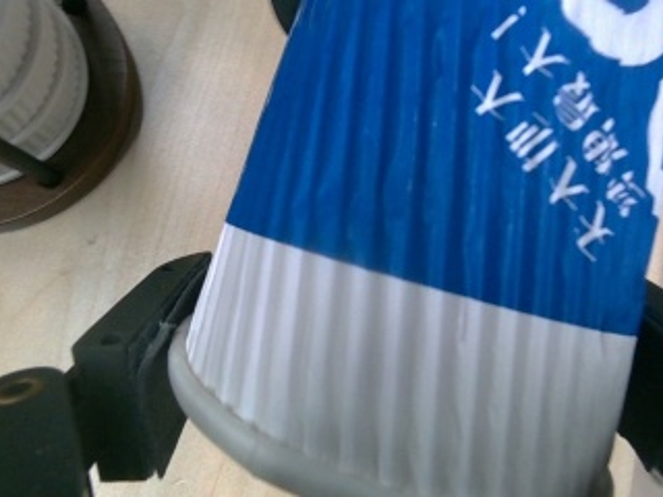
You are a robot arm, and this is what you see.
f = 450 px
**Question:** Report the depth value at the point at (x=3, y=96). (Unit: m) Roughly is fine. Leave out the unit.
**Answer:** 0.12

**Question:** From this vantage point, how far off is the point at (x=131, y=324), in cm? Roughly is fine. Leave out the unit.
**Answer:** 7

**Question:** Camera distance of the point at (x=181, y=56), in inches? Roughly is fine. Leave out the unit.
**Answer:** 7

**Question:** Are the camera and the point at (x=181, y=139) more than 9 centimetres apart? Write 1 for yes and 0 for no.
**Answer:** 1

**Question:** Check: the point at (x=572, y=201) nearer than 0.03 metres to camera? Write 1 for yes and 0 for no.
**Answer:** 0

